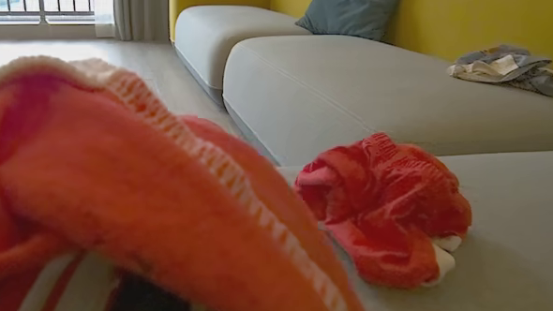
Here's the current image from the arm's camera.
Compute the depth of the surface at (367, 86) in camera coordinates.
Answer: approximately 1.04 meters
Compute the depth of the surface at (533, 93) in camera coordinates.
Answer: approximately 1.04 meters
Compute the depth of the surface at (180, 14) in camera coordinates.
Answer: approximately 2.70 meters
Compute the depth of the surface at (439, 233) in camera coordinates.
Answer: approximately 0.38 meters
Compute the depth of the surface at (187, 76) in camera coordinates.
Answer: approximately 2.40 meters
Compute the depth of the surface at (190, 76) in camera coordinates.
Answer: approximately 2.39 meters
